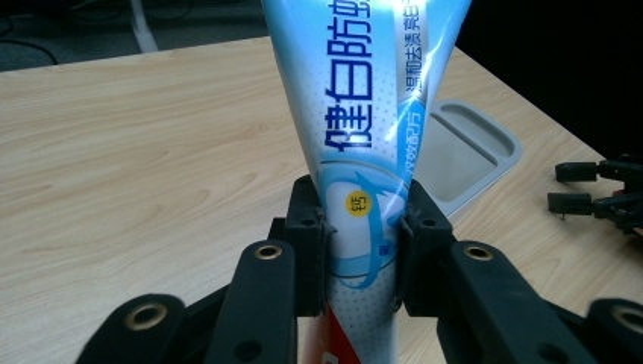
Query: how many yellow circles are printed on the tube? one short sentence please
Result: there is one yellow circle on it.
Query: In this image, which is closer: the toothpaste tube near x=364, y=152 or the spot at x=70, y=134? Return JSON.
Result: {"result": "toothpaste tube near x=364, y=152"}
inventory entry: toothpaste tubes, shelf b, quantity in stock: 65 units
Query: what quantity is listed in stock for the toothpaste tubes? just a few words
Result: 65 units
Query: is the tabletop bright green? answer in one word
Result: no
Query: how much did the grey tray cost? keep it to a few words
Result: can't tell from the photo
